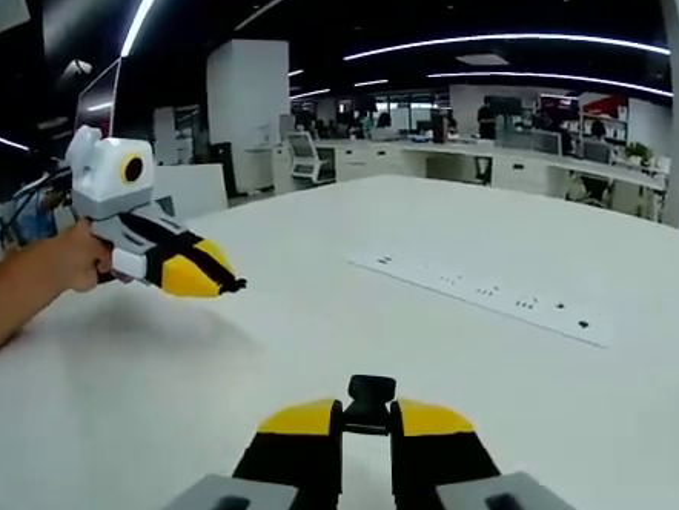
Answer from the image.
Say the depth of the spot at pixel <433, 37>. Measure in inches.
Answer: 157.5
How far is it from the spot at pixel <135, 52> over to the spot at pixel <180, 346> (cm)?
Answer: 547.6
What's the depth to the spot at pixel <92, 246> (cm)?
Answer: 24.2
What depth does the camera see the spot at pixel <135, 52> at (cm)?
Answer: 350.6
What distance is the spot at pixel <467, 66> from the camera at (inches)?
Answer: 176.2
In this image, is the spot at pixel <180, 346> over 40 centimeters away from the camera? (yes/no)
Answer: No.
